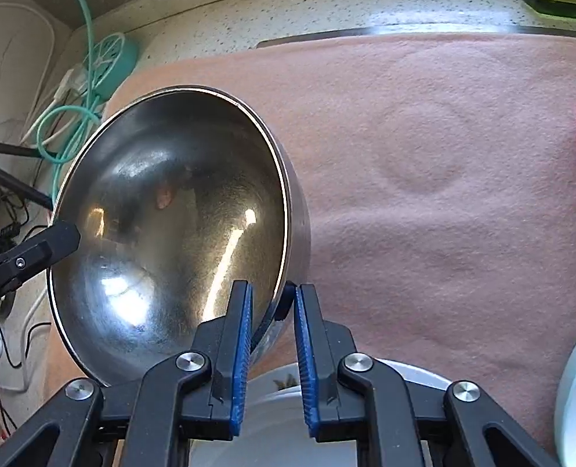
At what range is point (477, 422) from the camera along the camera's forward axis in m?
0.059

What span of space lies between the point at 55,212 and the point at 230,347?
0.490ft

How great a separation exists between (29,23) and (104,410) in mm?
628

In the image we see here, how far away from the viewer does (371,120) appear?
0.746 ft

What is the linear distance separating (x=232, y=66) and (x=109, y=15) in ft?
1.039

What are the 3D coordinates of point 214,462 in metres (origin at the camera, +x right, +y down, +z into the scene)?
(-0.039, 0.130, 0.169)

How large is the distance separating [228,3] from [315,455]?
1.533 ft

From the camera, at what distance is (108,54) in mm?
412

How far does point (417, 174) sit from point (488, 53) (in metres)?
0.112

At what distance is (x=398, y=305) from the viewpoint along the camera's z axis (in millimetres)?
193

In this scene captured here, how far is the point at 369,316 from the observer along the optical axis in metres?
0.200

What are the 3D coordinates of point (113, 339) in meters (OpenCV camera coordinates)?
(-0.085, 0.054, 0.157)

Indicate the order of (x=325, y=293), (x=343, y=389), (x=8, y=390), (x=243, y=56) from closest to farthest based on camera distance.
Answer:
(x=343, y=389) < (x=325, y=293) < (x=243, y=56) < (x=8, y=390)

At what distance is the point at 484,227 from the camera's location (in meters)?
0.181

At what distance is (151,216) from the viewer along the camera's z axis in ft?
0.579

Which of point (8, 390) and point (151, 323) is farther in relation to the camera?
point (8, 390)

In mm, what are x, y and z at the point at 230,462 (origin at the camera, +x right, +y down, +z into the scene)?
(-31, 133, 174)

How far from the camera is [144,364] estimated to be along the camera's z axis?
0.503ft

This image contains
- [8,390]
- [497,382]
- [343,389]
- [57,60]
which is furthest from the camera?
[57,60]

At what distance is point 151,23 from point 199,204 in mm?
433

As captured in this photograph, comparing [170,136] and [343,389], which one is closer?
[343,389]

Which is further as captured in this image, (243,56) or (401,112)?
(243,56)

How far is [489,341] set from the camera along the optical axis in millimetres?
167
